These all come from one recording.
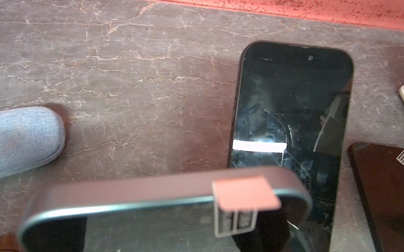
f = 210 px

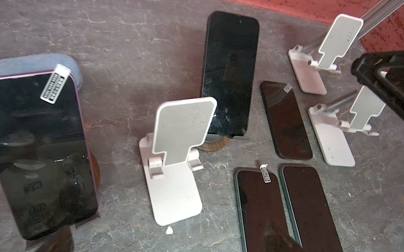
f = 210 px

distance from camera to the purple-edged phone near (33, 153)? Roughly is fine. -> 159 millimeters
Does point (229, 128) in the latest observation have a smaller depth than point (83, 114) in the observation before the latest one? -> no
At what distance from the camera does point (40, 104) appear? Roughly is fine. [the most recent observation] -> 150 millimeters
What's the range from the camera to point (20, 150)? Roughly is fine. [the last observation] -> 152 millimeters
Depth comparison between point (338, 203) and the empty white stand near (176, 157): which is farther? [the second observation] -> point (338, 203)
